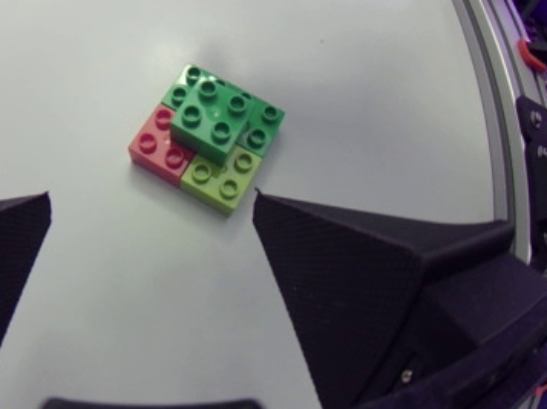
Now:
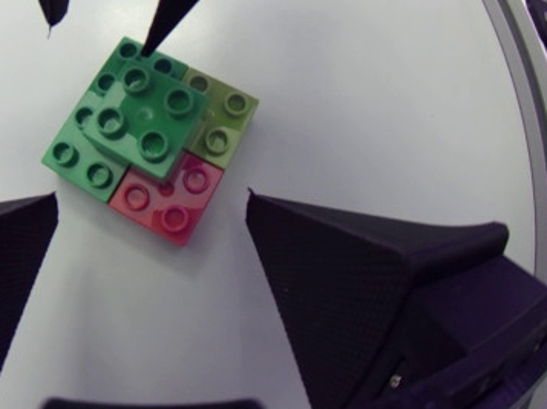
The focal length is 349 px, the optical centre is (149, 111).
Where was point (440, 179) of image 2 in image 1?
hidden
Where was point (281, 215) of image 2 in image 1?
on the gripper
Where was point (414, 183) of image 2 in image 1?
hidden
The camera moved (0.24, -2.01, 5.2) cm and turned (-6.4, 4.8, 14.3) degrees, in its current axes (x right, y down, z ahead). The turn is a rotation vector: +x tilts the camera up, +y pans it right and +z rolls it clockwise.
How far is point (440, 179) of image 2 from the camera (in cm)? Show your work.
Match in image 1: hidden, so can't triangulate
Depth ≈ 12.6 cm
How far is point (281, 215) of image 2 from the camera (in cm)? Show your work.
Match in image 1: it moves with the camera, so can't triangulate
Depth ≈ 9.4 cm
